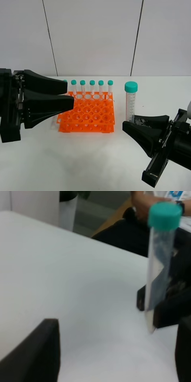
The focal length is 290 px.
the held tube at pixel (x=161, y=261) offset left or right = Right: 3.4 centimeters
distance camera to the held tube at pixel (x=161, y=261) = 21.2 centimeters
